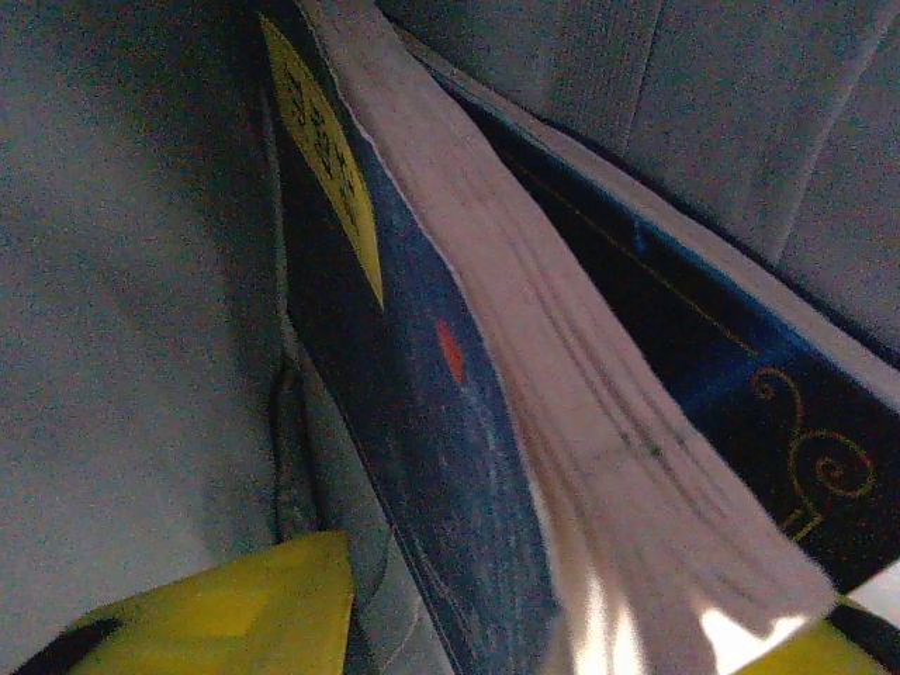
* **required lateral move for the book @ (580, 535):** right
